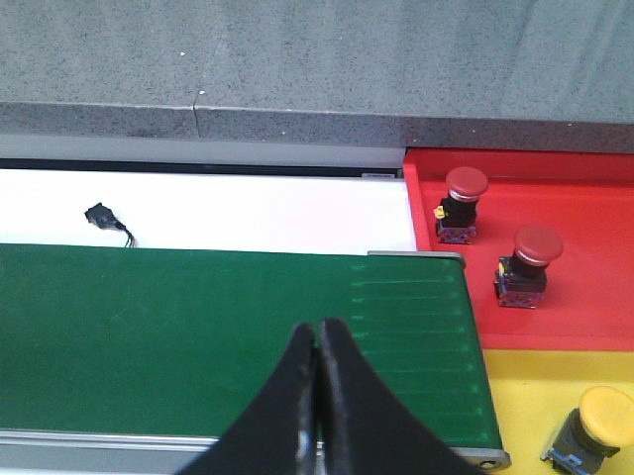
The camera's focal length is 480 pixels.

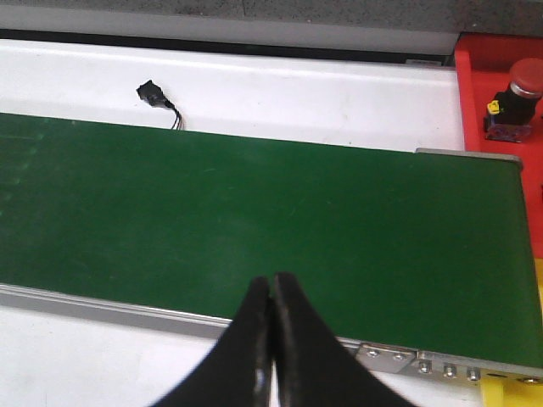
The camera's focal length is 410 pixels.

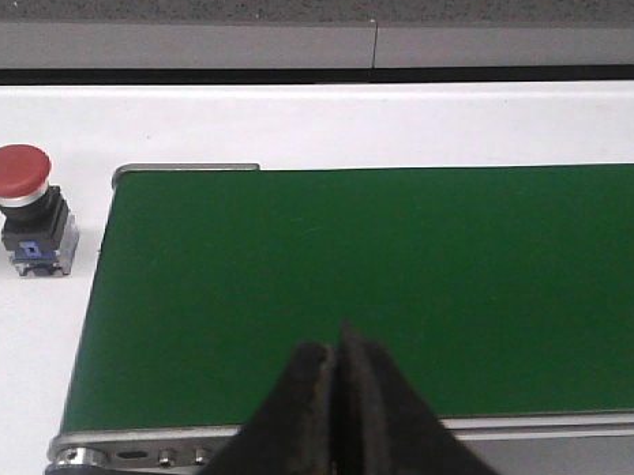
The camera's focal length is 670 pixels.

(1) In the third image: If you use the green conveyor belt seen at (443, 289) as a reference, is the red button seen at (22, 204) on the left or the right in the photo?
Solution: Left.
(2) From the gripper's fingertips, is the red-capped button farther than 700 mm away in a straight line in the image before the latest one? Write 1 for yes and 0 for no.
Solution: 0
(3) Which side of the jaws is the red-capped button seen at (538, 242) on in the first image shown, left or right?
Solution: Right.
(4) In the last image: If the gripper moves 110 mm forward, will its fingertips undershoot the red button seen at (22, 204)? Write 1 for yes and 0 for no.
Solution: 1
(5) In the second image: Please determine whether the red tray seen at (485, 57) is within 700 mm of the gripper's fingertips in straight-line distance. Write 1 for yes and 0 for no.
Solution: 1
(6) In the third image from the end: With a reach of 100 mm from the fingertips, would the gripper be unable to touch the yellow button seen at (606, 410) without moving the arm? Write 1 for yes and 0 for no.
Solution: 1
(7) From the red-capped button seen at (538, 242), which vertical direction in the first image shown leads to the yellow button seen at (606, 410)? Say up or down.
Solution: Down.
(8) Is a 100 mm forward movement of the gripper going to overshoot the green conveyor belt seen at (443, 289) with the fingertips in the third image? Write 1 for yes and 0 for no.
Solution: 0
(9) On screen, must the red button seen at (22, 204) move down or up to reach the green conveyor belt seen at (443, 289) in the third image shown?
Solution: Down.
